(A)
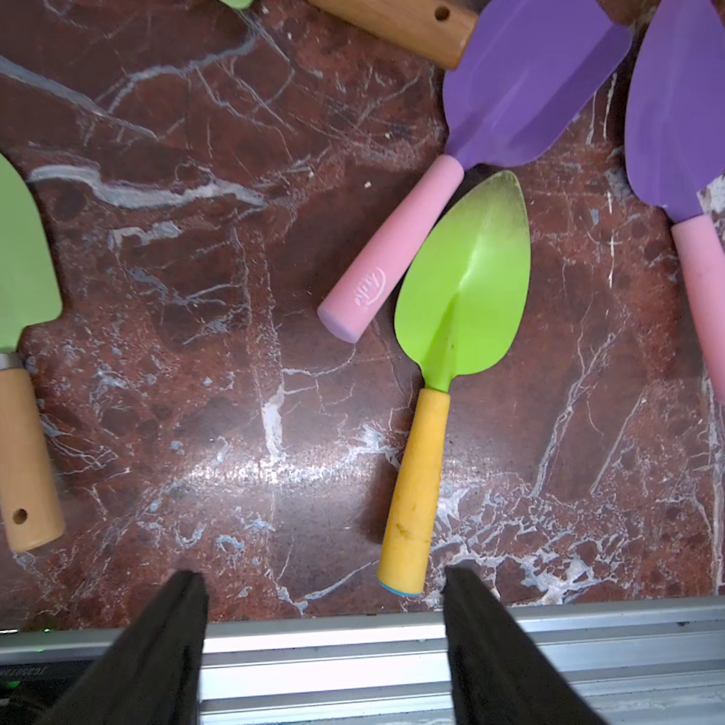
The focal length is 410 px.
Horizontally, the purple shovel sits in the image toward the right.
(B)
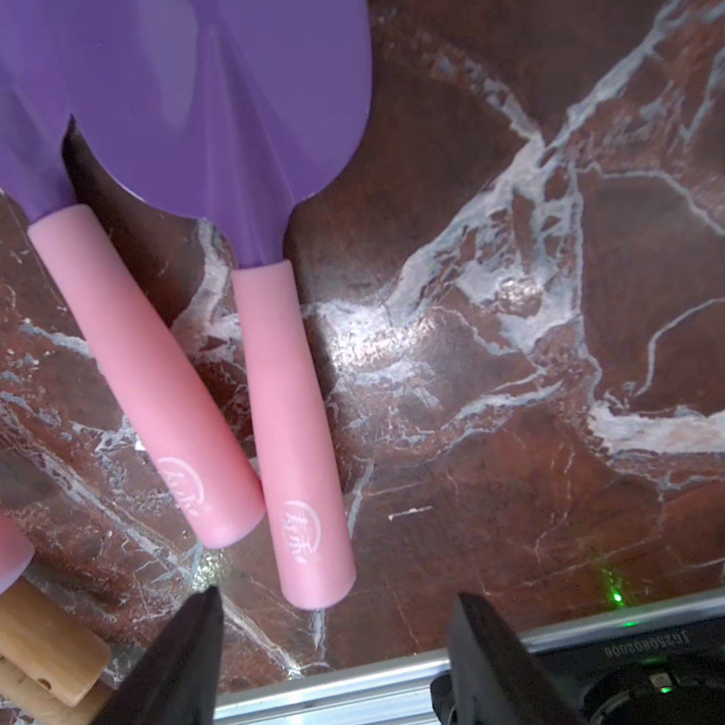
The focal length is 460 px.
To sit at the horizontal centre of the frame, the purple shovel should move right.
